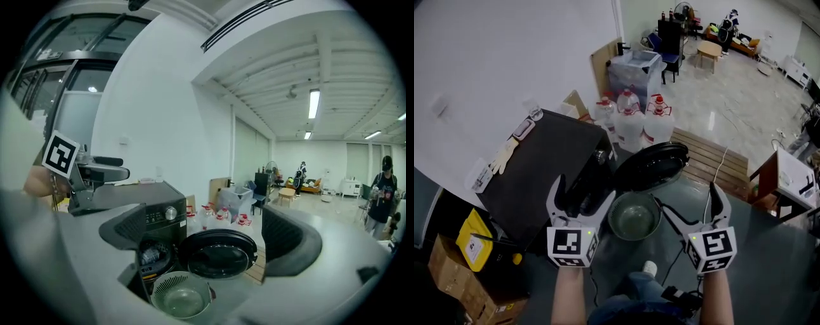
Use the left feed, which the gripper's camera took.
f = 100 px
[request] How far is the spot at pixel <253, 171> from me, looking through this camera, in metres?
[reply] About 3.306 m from the camera.
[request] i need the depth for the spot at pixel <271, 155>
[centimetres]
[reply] Maybe 437.1 cm.
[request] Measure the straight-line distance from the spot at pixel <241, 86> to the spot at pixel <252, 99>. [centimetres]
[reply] It comes to 56.3 cm.
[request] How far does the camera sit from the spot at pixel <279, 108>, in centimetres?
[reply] 208.2 cm, roughly.
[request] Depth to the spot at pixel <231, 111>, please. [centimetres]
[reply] The spot at pixel <231, 111> sits about 209.1 cm away.
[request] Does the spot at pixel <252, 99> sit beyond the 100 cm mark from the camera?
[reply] yes
